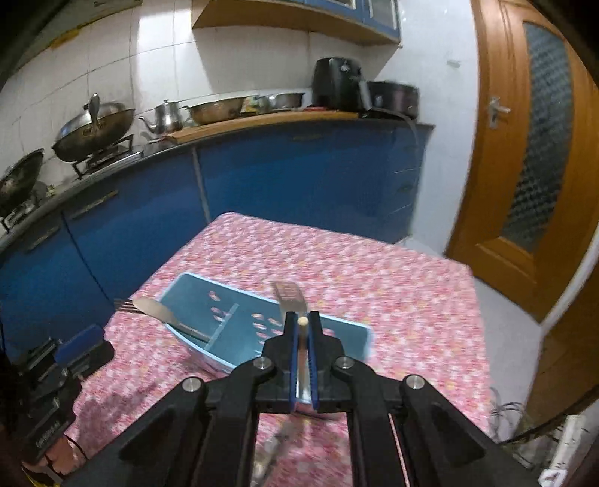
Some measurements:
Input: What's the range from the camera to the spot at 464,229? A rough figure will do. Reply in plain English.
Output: From the lens, the spot at 464,229 is about 108 cm away.
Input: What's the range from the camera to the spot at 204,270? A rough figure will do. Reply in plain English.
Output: From the lens, the spot at 204,270 is about 38 cm away.
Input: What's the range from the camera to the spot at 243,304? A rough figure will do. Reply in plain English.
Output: From the lens, the spot at 243,304 is about 21 cm away.
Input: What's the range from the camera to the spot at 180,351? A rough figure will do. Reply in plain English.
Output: From the lens, the spot at 180,351 is about 26 cm away.
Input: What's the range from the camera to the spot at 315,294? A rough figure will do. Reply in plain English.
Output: From the lens, the spot at 315,294 is about 34 cm away.
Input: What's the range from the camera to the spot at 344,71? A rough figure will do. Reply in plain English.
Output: From the lens, the spot at 344,71 is about 74 cm away.
